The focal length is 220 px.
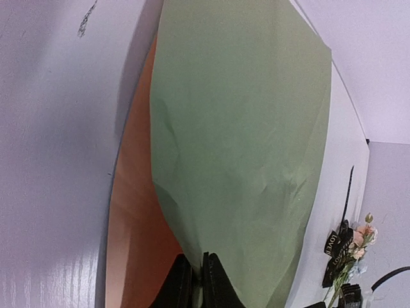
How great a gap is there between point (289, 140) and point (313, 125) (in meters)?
0.07

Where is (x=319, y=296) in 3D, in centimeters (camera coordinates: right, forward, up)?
(32.3, 43.6, -39.3)

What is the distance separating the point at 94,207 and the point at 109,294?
57 mm

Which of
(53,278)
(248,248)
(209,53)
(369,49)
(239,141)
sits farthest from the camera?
(369,49)

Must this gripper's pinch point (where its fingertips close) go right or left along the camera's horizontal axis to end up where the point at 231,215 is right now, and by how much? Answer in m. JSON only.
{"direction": "right", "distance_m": 0.025}

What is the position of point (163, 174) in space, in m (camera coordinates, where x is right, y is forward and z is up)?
(-0.021, 0.123, -0.014)

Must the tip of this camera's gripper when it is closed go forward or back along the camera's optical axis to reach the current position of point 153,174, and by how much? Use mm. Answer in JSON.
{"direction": "forward", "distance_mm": 25}

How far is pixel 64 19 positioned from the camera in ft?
0.27

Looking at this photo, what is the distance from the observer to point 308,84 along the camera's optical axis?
24.8 centimetres

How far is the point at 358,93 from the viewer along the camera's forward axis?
1.492 ft

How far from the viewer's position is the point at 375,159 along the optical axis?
693 millimetres

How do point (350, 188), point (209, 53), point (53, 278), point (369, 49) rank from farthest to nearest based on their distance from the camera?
point (350, 188)
point (369, 49)
point (209, 53)
point (53, 278)

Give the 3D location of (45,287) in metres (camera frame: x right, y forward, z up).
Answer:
(-0.082, 0.080, -0.073)

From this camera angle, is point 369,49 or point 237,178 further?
point 369,49

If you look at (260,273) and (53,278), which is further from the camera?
(260,273)

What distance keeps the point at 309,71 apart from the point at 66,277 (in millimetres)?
321

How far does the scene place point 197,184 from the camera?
14.1 centimetres

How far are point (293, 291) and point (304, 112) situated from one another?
0.939ft

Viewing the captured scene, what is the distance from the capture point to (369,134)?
671 mm

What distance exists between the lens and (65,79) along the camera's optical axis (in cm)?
8.6

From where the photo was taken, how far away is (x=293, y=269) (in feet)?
0.87

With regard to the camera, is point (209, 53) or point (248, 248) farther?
point (248, 248)

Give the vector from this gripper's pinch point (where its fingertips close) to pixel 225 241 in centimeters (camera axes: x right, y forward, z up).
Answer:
(2.0, 6.9, -2.0)

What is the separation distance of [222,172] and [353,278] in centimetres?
90.8

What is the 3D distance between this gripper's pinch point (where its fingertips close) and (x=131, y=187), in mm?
51

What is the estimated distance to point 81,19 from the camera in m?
0.09

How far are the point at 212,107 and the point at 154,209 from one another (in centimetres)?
7.7
